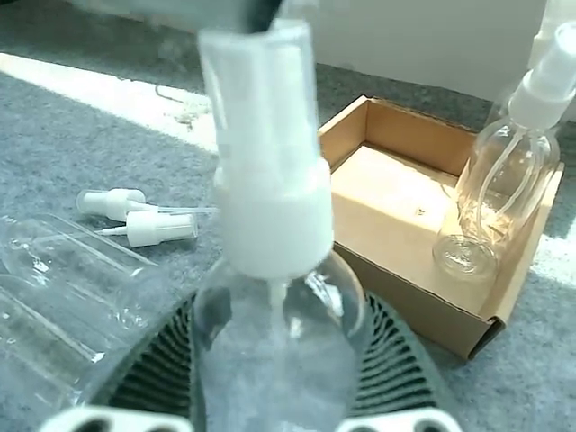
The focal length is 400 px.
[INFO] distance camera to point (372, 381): 9 cm
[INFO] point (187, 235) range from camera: 26 cm
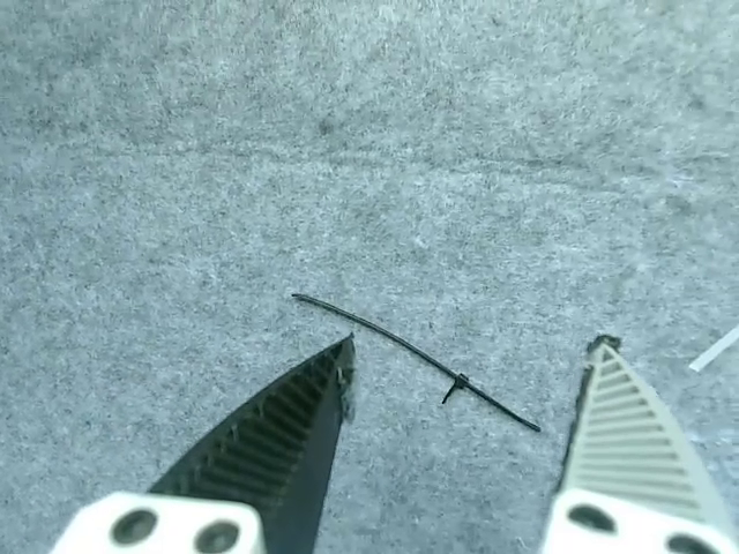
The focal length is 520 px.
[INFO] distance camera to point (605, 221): 18 cm
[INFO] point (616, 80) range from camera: 17 cm
